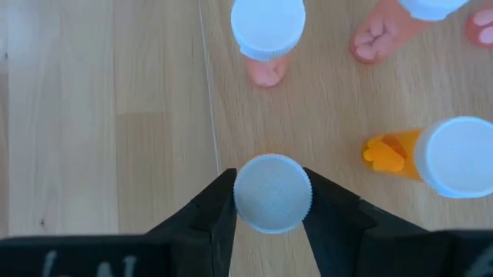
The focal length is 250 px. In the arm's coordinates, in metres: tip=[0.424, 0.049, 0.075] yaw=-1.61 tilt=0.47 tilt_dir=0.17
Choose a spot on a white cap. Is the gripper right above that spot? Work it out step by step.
White cap: pixel (273, 185)
Going straight down, the gripper lands at: (270, 179)
Offset right in the image ≈ 0.001 m
Offset up in the image ≈ 0.000 m
Image right, in the arm's axes = (cos(yaw), sin(yaw)) = (cos(-1.61), sin(-1.61)) = (-0.039, -0.999)
Image up, in the arm's axes = (-sin(yaw), cos(yaw)) = (0.999, -0.039)
Move = offset right × image right + offset up × image up = 0.001 × (-0.039, -0.999) + 0.000 × (0.999, -0.039) = (0.000, -0.001) m
New position = tip + move = (0.424, 0.049) + (0.000, -0.001) = (0.424, 0.048) m
Distance to move = √(0.000² + (-0.001)²) = 0.001 m
Lined up (within 0.02 m)? 0.001 < 0.02, so yes
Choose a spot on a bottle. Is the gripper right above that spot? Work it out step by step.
Bottle: pixel (397, 19)
Going straight down, the gripper lands at: (270, 179)
Offset right in the image ≈ 0.052 m
Offset up in the image ≈ 0.065 m
Image right, in the arm's axes = (cos(yaw), sin(yaw)) = (cos(-1.61), sin(-1.61)) = (-0.039, -0.999)
Image up, in the arm's axes = (-sin(yaw), cos(yaw)) = (0.999, -0.039)
Move = offset right × image right + offset up × image up = 0.052 × (-0.039, -0.999) + 0.065 × (0.999, -0.039) = (0.063, -0.054) m
New position = tip + move = (0.424, 0.049) + (0.063, -0.054) = (0.487, -0.005) m
Distance to move = √(0.063² + (-0.054)²) = 0.083 m
Lined up (within 0.02 m)? 0.083 ≥ 0.02, so no
